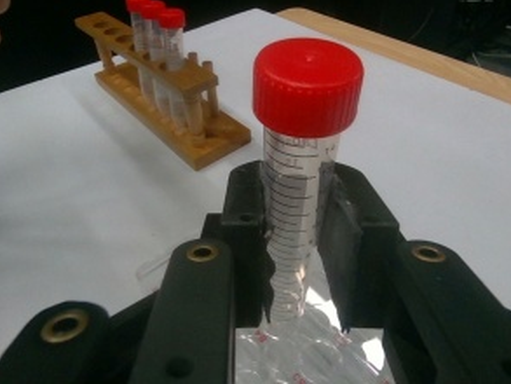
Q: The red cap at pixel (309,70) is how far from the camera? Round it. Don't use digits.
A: Six centimetres
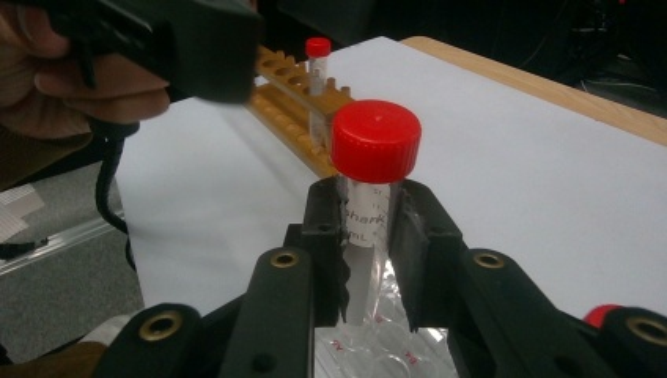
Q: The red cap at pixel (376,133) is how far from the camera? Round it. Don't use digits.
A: Seven centimetres
